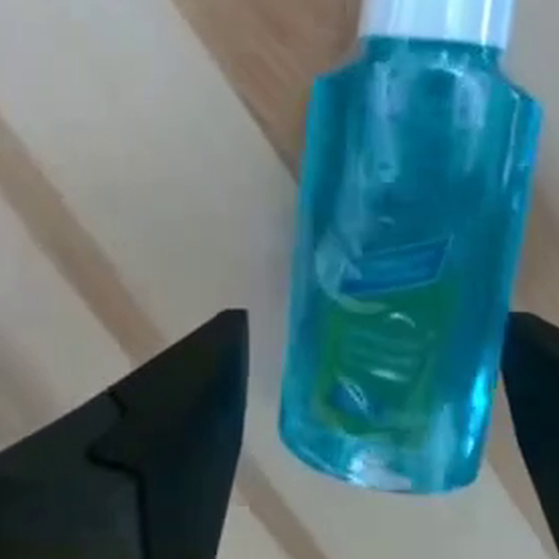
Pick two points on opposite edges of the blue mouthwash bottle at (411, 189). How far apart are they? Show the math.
Physical span ≈ 3.4 cm
Endpoints: (303, 172), (525, 207)
Span in pixels = √((525 - 303)² + (207 - 172)²) = 225 px
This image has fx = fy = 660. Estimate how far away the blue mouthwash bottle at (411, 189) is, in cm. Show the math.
Depth = focal length · physical span / span in pixels = 660 · 3.4 / 225 = 10.0 cm
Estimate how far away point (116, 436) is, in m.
0.064
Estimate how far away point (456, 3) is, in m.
0.094
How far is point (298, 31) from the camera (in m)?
0.108
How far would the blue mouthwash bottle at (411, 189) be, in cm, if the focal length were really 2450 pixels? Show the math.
Depth = focal length · physical span / span in pixels = 2450 · 3.4 / 225 = 37.0 cm
